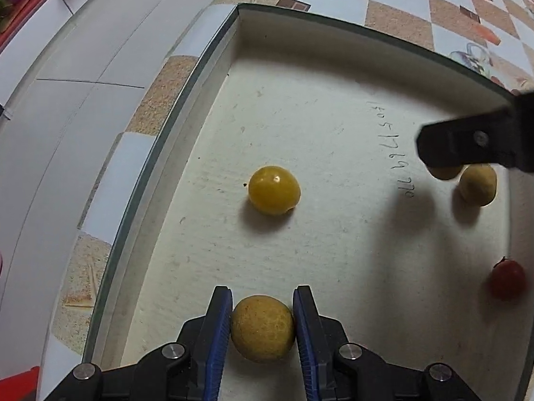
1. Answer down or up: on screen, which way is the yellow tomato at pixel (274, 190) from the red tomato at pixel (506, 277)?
up
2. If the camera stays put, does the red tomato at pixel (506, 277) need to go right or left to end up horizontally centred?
left
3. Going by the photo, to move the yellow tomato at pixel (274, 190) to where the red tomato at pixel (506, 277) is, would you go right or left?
right
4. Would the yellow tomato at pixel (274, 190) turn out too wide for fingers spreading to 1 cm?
yep
